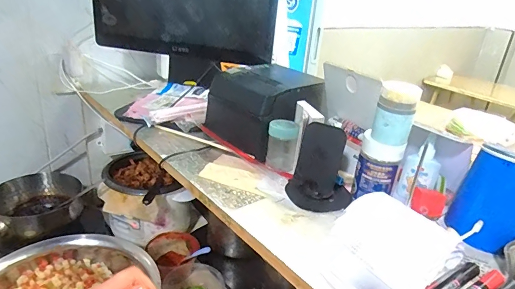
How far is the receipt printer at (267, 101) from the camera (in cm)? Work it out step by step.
Endpoints: (206, 112), (325, 112)
Actual size ≈ 21.4 cm
Size in pixels = 325 − 206 = 119 px
Focal length ≈ 380 px
Distance = focal length × actual size / size in pixels = 380 × 21.4 / 119 = 68.3 cm
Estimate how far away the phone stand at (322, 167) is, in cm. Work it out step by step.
Endpoints: (317, 121), (317, 212)
Actual size ≈ 12.2 cm
Size in pixels = 212 − 121 = 91 px
Distance = focal length × actual size / size in pixels = 380 × 12.2 / 91 = 50.9 cm
